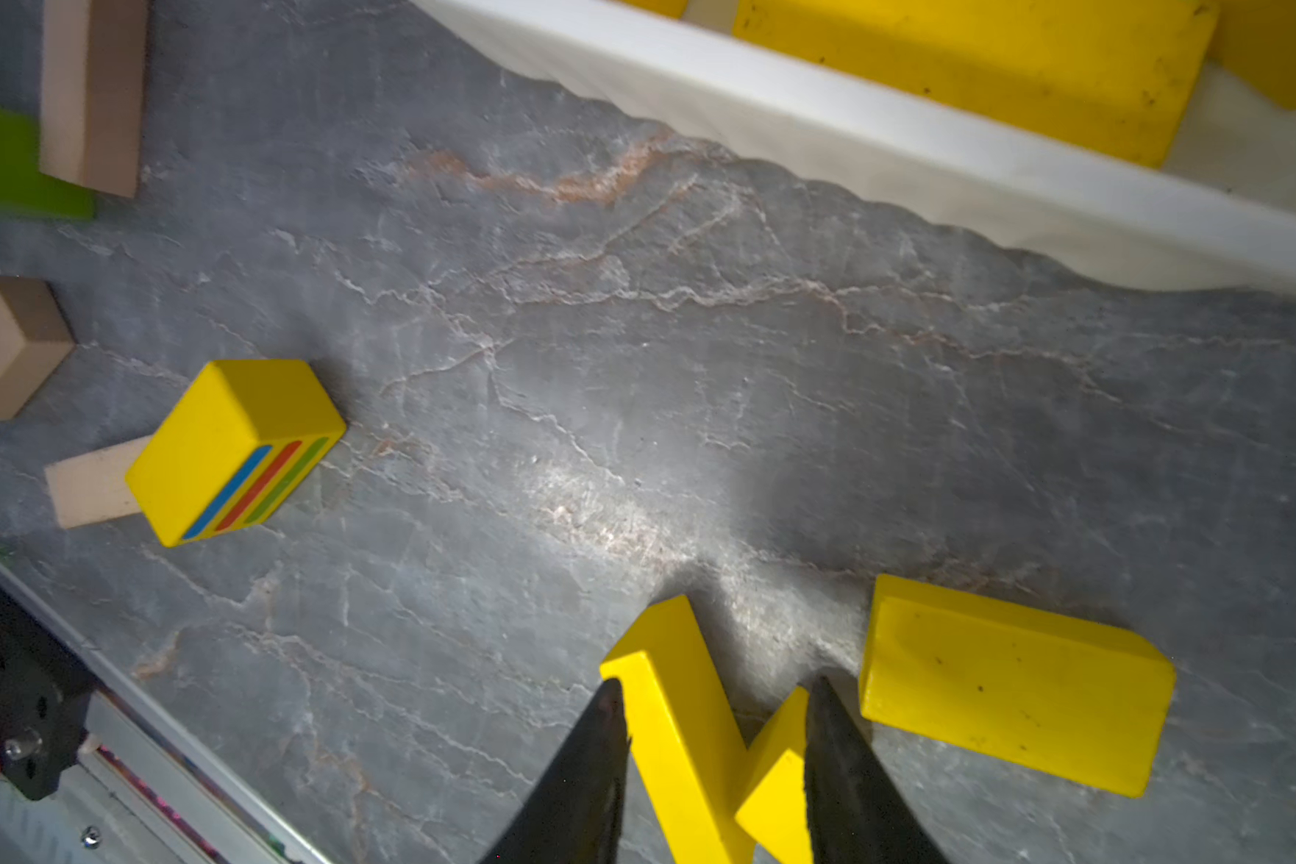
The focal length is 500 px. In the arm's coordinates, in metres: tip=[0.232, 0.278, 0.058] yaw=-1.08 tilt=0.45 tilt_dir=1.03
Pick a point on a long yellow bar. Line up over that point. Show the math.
Long yellow bar: at (689, 732)
Going straight down, the gripper lands at: (751, 608)
Gap right in the picture ≈ -0.010 m
Gap up in the picture ≈ -0.019 m
Picture right, in the arm's axes = (cos(yaw), sin(yaw)) = (cos(-1.08), sin(-1.08)) = (0.471, -0.882)
Picture up, in the arm's axes = (-sin(yaw), cos(yaw)) = (0.882, 0.471)
Move = gap right · picture right + gap up · picture up = -0.010 · (0.471, -0.882) + (-0.019) · (0.882, 0.471) = (-0.021, 0.000) m
New position = tip + move = (0.232, 0.278) + (-0.021, 0.000) = (0.211, 0.278) m
Length of the move = √((-0.021)² + 0.000²) = 0.021 m
Lined up already (within 0.02 m)? 0.021 ≥ 0.02, so no
